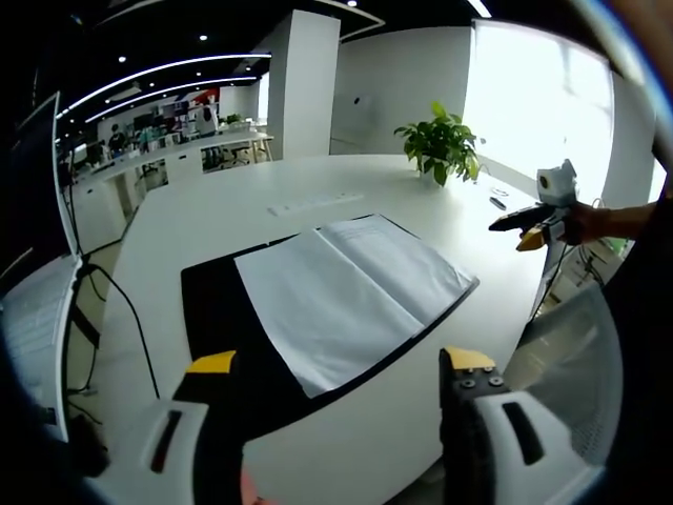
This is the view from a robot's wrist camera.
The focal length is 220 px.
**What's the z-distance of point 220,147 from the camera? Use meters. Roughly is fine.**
3.51 m

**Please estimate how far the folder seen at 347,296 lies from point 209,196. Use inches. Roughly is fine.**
24 in

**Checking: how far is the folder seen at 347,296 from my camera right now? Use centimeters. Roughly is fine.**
33 cm

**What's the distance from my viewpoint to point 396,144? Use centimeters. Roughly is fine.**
274 cm

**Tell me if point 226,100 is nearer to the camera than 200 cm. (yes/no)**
No

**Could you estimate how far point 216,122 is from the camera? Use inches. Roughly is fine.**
132 in

